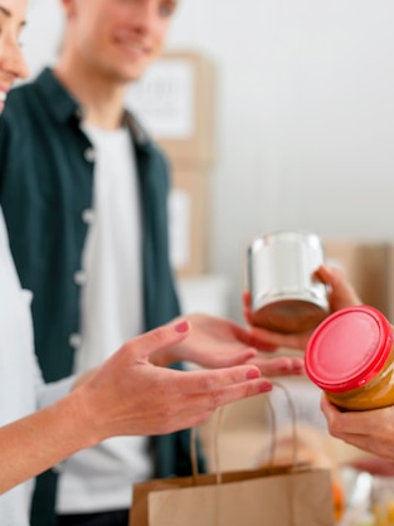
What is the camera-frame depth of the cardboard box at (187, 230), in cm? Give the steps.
Opposite edges: (189, 171), (189, 276)
True span across the view ≈ 33.4 cm
Apparent span = 276 - 171 = 105 px
Focal length ≈ 820 px
Distance from the camera = focal length · true span / apparent span = 820 · 33.4 / 105 = 260.8 cm
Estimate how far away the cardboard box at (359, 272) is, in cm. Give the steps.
Opposite edges: (385, 242), (385, 315)
True span across the view ≈ 23.3 cm
Apparent span = 315 - 242 = 73 px
Distance from the camera = focal length · true span / apparent span = 820 · 23.3 / 73 = 261.7 cm
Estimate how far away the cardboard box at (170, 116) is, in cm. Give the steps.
Opposite edges: (173, 51), (173, 164)
True span across the view ≈ 35.7 cm
Apparent span = 164 - 51 = 113 px
Distance from the camera = focal length · true span / apparent span = 820 · 35.7 / 113 = 259.1 cm
